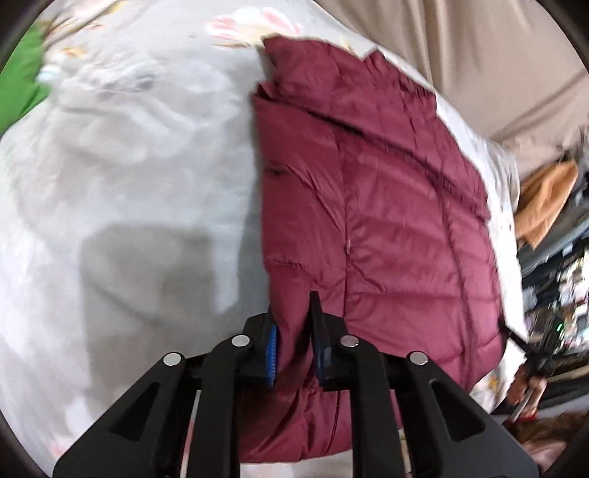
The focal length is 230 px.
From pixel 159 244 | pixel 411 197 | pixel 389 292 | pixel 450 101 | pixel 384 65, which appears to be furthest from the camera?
pixel 450 101

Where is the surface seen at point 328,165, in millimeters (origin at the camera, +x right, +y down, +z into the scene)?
(28, -63, 177)

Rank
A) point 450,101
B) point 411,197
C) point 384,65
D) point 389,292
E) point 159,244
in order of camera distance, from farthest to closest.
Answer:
point 450,101
point 384,65
point 411,197
point 389,292
point 159,244

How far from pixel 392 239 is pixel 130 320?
0.700ft

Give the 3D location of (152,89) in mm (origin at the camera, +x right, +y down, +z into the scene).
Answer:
(-144, -154, 156)

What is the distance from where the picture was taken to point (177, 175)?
14.8 centimetres

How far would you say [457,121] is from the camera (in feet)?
1.69

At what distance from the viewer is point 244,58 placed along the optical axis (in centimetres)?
24.0

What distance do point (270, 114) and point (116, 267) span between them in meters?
0.18

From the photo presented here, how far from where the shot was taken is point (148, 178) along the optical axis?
0.447 feet

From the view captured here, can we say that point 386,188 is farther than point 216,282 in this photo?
Yes

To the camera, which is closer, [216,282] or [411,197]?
[216,282]

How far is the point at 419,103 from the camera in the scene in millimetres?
339

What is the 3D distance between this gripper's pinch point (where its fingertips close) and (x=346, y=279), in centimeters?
4.6

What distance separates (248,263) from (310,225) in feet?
0.16

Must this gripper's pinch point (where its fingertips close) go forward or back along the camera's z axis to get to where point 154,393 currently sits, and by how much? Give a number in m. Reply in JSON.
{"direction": "back", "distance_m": 0.077}

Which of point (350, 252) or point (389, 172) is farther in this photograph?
point (389, 172)

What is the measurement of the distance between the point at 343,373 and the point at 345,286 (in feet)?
0.30

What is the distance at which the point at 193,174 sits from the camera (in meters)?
0.15

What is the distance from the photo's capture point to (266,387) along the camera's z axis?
0.07m

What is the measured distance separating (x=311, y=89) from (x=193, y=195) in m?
0.17

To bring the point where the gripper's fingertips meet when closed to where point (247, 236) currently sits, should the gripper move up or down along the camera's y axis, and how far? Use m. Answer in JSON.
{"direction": "up", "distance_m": 0.039}

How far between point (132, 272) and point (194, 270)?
0.04 m

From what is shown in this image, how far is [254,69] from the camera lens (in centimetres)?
23.8

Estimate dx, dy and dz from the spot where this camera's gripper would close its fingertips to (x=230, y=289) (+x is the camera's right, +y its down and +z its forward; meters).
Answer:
(-0.042, -0.003, 0.014)

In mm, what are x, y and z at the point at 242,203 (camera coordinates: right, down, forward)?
(-39, -28, 164)

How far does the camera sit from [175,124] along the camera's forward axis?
15.5 centimetres
